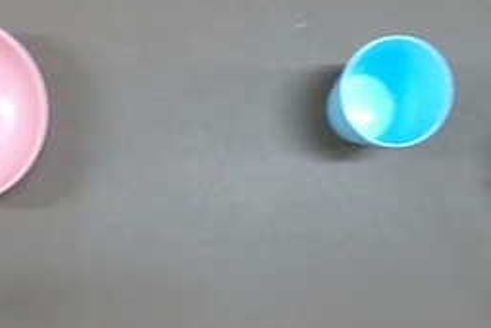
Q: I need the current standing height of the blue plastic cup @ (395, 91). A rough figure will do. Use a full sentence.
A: The blue plastic cup @ (395, 91) rises 7cm from the work surface.
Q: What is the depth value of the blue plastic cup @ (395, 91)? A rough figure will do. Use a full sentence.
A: The blue plastic cup @ (395, 91) appears at a camera distance of 58cm.
